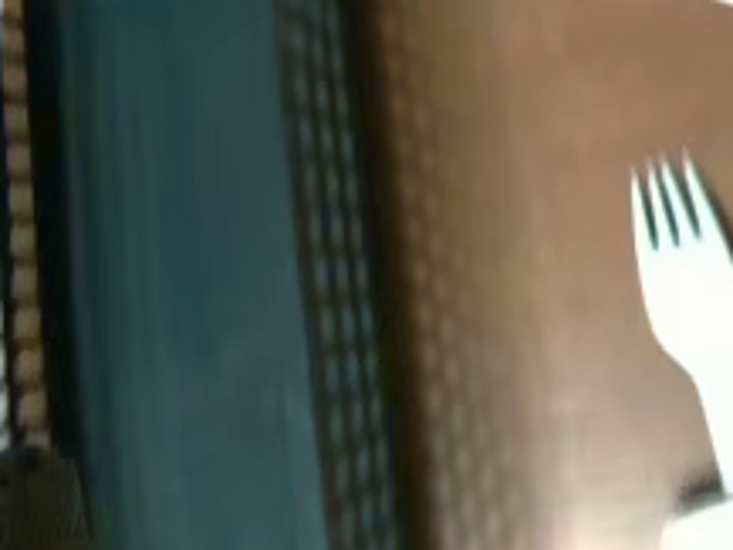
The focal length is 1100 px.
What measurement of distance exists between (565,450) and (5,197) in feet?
0.606

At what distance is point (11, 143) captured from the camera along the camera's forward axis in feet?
1.182

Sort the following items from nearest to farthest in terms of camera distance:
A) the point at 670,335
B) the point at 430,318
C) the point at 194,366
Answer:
the point at 670,335, the point at 430,318, the point at 194,366

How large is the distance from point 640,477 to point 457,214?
92 millimetres

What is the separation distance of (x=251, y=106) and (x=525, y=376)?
11.8 cm

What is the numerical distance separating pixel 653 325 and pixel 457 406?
0.063 metres

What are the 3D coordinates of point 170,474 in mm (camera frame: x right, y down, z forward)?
(-56, 59, 360)

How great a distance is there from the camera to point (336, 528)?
0.873ft

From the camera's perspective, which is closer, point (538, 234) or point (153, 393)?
point (538, 234)

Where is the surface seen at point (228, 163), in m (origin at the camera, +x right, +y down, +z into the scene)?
(-0.041, -0.035, 0.350)

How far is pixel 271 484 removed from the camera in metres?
0.346

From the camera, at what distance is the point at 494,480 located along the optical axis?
1.061ft

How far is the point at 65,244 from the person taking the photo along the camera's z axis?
0.372 m

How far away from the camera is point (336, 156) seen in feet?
0.992

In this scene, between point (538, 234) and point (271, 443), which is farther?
point (271, 443)

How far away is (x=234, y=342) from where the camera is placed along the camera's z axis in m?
0.350

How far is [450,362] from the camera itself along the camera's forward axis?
0.328m

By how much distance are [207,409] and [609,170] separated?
0.467ft

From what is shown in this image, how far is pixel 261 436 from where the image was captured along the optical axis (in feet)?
1.140

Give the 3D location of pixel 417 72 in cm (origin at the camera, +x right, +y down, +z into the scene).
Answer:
(1.6, -6.1, 33.0)

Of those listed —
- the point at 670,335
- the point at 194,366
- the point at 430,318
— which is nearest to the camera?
the point at 670,335

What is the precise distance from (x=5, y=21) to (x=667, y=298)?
0.219 m

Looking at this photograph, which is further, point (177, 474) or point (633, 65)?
point (177, 474)
